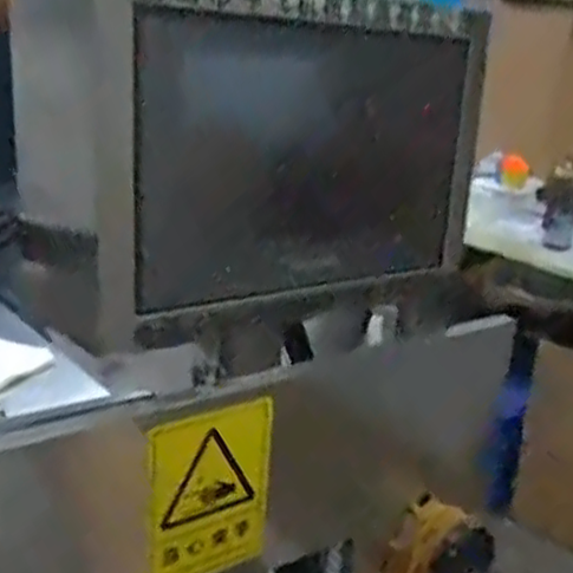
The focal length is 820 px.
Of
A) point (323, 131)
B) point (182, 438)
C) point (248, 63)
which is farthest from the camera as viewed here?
point (323, 131)

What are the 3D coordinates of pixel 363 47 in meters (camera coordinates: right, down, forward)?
(0.039, -0.121, 0.423)

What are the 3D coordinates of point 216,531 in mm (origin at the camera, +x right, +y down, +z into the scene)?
(-30, 107, 356)

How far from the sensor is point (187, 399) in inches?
13.45

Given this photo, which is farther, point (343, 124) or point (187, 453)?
point (343, 124)

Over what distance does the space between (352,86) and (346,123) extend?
0.021 metres

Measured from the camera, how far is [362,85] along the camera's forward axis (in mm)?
430

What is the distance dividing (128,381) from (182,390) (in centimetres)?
2.4

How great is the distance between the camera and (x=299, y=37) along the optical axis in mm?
385

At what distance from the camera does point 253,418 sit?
35.1 centimetres

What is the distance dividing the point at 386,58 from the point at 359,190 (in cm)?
7.7

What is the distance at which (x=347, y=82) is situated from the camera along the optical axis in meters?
0.424

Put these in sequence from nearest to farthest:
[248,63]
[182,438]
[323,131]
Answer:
[182,438]
[248,63]
[323,131]

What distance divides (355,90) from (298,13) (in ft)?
0.219

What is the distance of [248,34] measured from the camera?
36.7 centimetres

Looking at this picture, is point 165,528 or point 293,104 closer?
point 165,528

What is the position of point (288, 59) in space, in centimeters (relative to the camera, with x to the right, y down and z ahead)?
(0.1, -10.4, 38.5)

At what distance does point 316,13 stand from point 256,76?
3.9cm

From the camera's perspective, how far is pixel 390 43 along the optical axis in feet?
1.396

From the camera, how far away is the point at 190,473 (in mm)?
342

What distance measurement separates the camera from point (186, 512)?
0.346m

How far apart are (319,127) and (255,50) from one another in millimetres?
65

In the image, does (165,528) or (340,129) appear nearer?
(165,528)
